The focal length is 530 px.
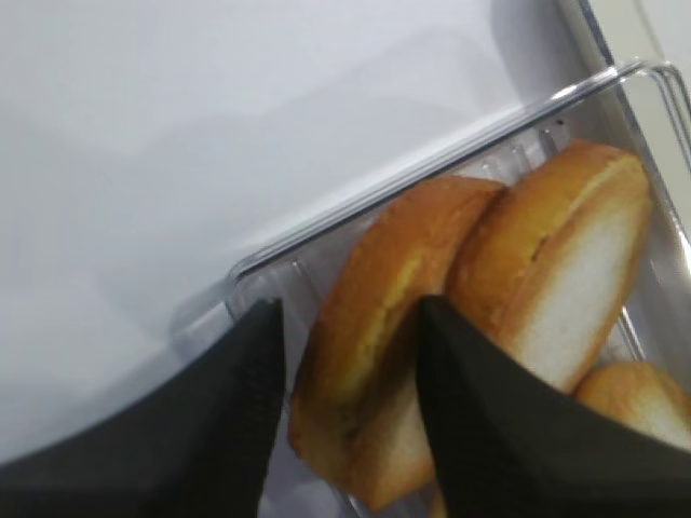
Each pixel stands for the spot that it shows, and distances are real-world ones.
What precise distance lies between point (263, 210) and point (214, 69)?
0.165 feet

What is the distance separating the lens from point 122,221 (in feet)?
0.61

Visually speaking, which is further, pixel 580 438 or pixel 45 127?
pixel 45 127

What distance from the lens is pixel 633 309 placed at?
0.670 feet

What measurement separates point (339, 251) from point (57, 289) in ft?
0.33

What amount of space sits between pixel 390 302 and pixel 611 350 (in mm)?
132

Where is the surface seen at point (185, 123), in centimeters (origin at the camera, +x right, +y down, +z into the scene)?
(-5.5, -3.8, 18.1)

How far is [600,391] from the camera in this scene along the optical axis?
174 millimetres

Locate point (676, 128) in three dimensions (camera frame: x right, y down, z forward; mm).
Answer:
(125, -40, 202)

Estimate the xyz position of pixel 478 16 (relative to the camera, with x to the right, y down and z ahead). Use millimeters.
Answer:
(46, -75, 184)

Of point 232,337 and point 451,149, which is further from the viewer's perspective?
point 451,149

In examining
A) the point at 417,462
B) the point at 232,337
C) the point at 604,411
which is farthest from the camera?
the point at 604,411

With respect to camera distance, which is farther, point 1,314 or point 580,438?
point 1,314

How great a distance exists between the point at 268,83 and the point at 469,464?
5.49 inches

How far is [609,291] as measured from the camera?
15.0 centimetres

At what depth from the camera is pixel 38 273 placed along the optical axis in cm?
18.6

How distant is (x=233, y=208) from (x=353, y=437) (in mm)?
99

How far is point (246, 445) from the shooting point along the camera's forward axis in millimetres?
83

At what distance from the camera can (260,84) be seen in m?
0.18

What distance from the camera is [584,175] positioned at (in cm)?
12.8

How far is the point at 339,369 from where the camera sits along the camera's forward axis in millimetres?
114

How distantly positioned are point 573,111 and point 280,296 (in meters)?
0.13

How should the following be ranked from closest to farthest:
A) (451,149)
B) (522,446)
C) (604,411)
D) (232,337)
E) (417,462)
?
(522,446)
(232,337)
(417,462)
(604,411)
(451,149)
